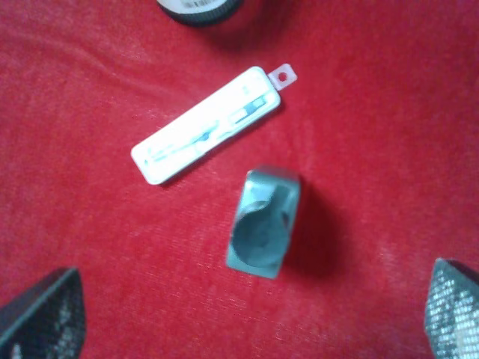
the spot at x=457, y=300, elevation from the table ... 273 millimeters.
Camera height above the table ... 376 millimeters.
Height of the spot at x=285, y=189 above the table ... 101 millimeters.
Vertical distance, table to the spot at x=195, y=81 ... 0 millimeters.
